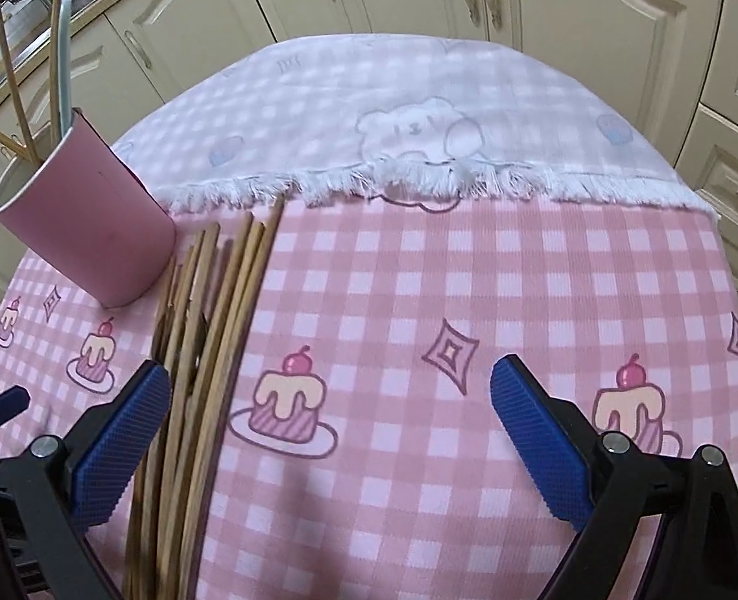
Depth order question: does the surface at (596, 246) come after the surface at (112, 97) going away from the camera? no
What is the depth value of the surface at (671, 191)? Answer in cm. 17.1 cm
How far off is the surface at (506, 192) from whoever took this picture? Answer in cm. 19.9 cm
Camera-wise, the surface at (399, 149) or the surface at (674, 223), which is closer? the surface at (674, 223)
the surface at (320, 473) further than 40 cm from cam no
